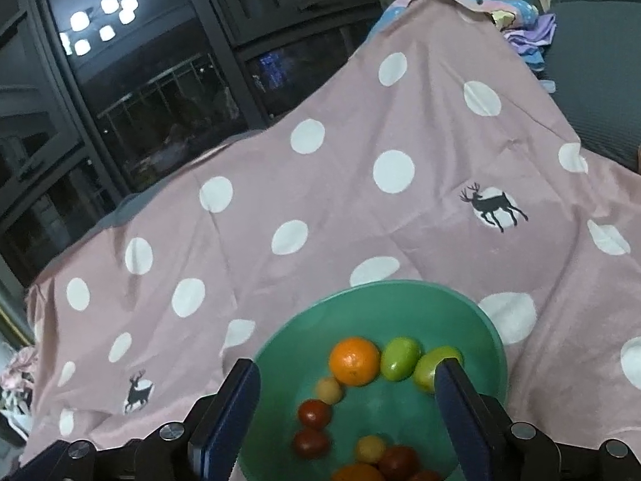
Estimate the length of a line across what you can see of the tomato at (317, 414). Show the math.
Physical size ≈ 3.1 cm
Edges: (297, 408), (331, 419)
Size in pixels = √((331 − 297)² + (419 − 408)²) = 36 px
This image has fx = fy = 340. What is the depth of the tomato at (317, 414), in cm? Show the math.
Depth = focal length × physical size / size in pixels = 340 × 3.1 / 36 = 29.3 cm
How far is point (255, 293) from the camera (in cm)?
49.0
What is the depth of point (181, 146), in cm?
113.1
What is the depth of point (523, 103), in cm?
45.5
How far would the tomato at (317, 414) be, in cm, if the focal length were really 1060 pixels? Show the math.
Depth = focal length × physical size / size in pixels = 1060 × 3.1 / 36 = 91.3 cm
